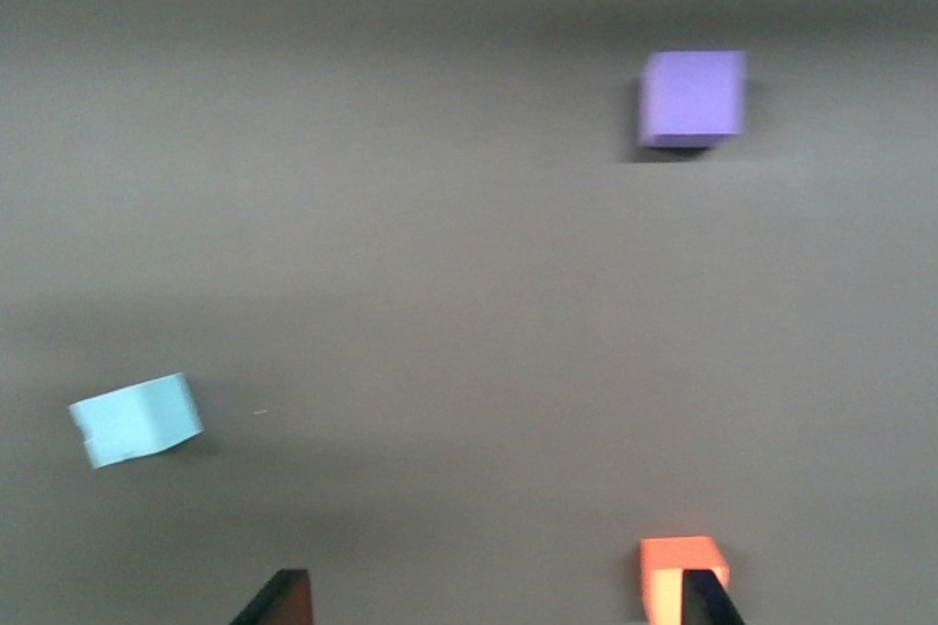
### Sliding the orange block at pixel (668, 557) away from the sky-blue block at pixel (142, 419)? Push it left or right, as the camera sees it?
right

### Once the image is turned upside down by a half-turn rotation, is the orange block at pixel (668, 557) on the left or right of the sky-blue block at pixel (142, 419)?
left

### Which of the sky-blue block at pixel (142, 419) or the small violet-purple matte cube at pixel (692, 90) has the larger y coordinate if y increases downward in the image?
the sky-blue block

